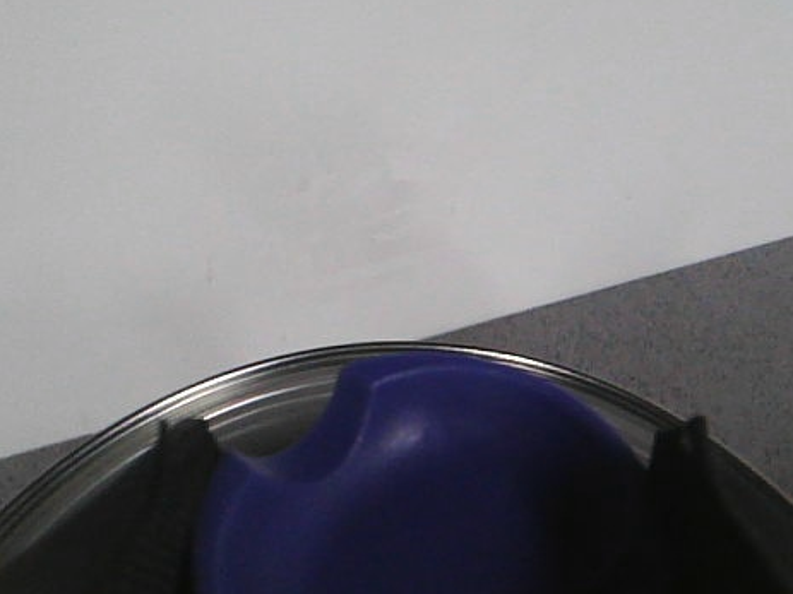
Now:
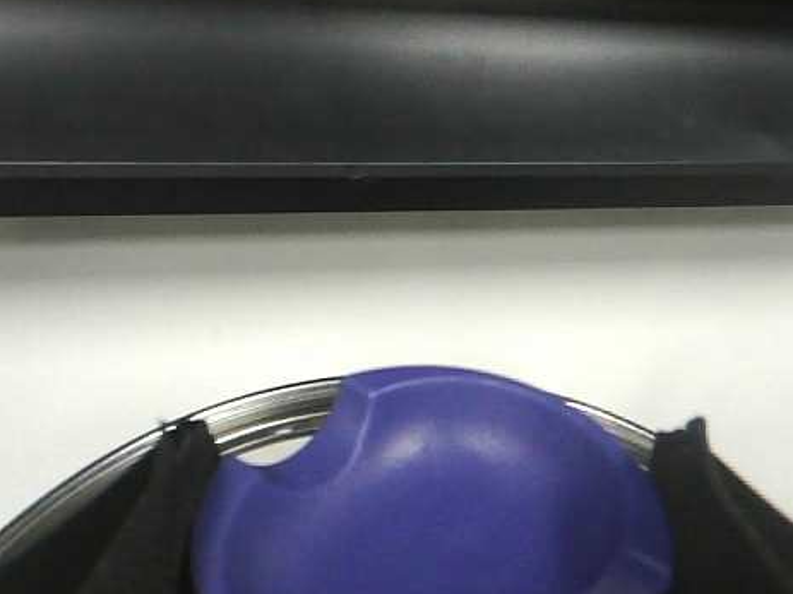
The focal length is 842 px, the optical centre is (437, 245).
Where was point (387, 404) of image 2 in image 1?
moved
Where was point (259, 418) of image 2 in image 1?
moved
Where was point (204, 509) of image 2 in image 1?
on the gripper
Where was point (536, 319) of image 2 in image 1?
out of view
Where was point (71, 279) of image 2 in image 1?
out of view
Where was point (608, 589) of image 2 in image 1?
moved
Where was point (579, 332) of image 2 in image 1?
out of view
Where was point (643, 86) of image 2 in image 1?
out of view
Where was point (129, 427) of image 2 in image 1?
out of view
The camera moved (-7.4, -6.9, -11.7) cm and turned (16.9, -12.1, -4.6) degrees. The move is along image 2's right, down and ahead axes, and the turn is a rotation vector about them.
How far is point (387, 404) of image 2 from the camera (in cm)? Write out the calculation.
In image 1: it moved, so can't triangulate
Depth by eye ≈ 11.7 cm
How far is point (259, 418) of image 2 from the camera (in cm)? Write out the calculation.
In image 1: it moved, so can't triangulate
Depth by eye ≈ 17.3 cm
